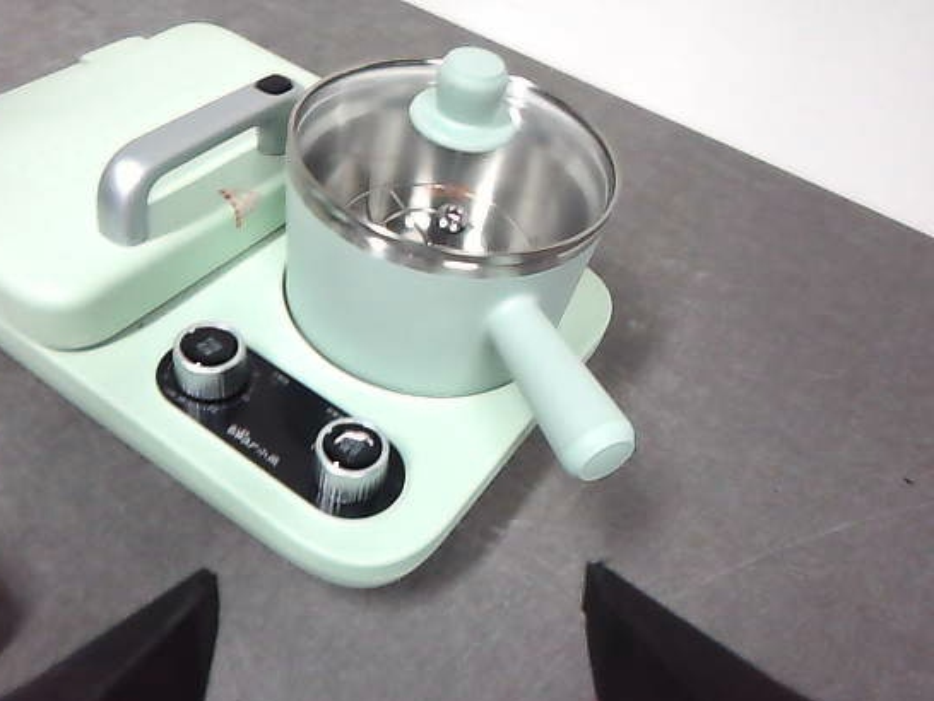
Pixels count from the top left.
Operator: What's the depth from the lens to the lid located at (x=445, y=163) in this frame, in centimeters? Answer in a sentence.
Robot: Looking through the camera, the lid located at (x=445, y=163) is about 39.5 cm away.
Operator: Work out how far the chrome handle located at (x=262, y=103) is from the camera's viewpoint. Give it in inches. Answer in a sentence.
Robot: The distance from the camera to the chrome handle located at (x=262, y=103) is 15.9 in.
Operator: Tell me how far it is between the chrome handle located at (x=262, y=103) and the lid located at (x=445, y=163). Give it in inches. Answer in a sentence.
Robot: The real-world distance between the chrome handle located at (x=262, y=103) and the lid located at (x=445, y=163) is approximately 4.0 in.
